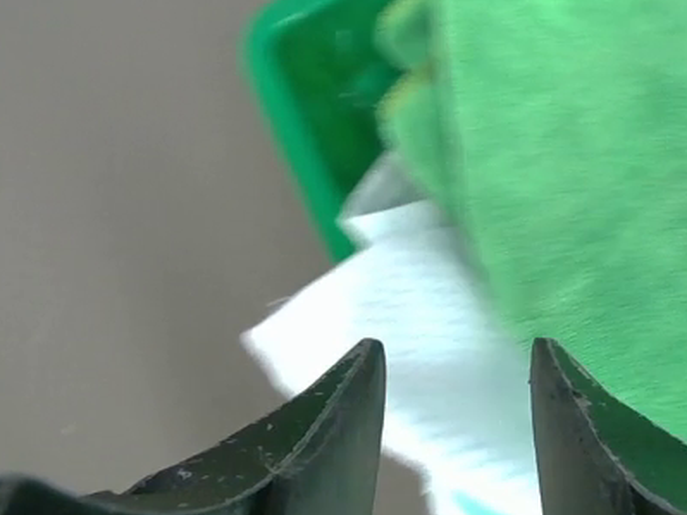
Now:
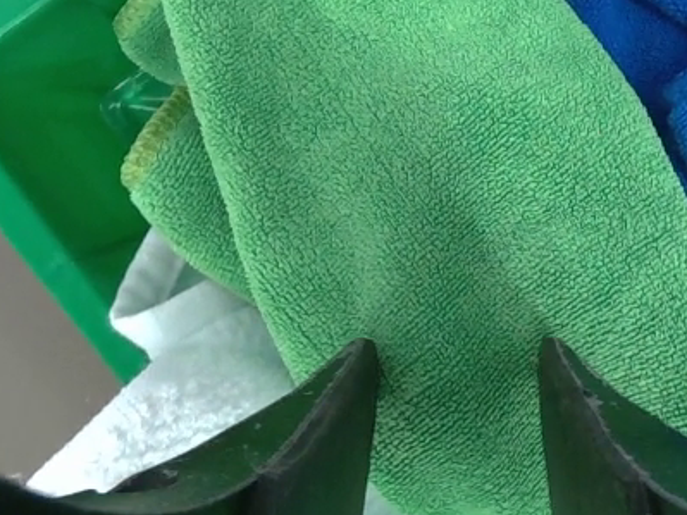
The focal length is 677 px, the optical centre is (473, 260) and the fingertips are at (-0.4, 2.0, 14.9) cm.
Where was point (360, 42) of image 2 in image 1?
[572, 36]
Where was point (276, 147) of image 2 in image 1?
[501, 100]
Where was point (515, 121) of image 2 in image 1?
[681, 97]
